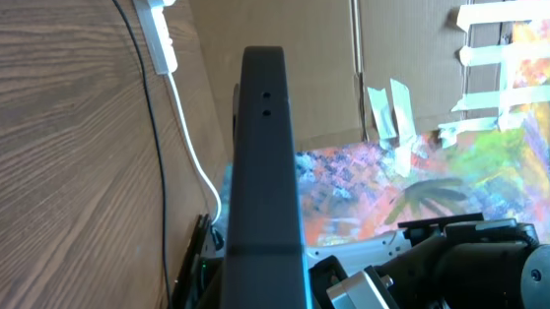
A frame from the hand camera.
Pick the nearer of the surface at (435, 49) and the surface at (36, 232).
The surface at (36, 232) is closer to the camera.
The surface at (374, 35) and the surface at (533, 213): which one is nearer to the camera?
Closer: the surface at (374, 35)
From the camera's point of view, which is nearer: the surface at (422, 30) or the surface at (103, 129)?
Closer: the surface at (103, 129)
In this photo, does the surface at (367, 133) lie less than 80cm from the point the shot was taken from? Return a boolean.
false
